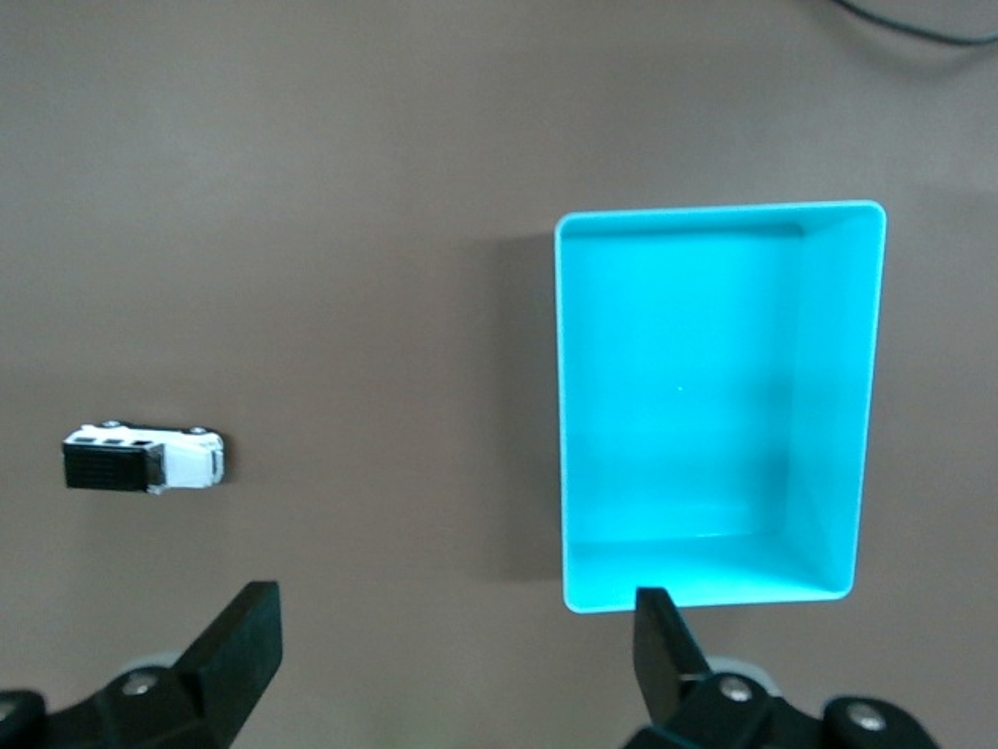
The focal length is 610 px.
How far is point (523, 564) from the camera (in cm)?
60.2
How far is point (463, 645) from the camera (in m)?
0.620
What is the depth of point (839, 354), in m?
0.497
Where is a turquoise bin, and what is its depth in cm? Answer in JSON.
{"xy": [719, 326], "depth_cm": 55.4}
